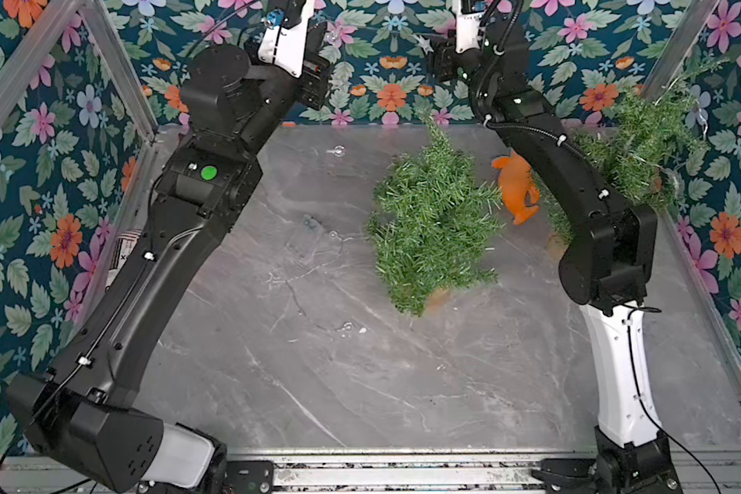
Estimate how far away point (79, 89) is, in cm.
99.6
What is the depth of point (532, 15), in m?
1.040
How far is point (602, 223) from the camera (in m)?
0.593
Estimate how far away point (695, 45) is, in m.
1.041
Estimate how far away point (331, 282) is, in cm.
97.4
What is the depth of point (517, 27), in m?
0.734
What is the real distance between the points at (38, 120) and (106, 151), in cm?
22.0
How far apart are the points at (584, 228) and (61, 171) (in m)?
0.899
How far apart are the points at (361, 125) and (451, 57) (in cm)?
45.7
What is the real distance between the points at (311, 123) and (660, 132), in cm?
77.6
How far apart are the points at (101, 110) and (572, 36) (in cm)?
102.0
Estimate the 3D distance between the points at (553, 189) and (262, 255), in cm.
58.7
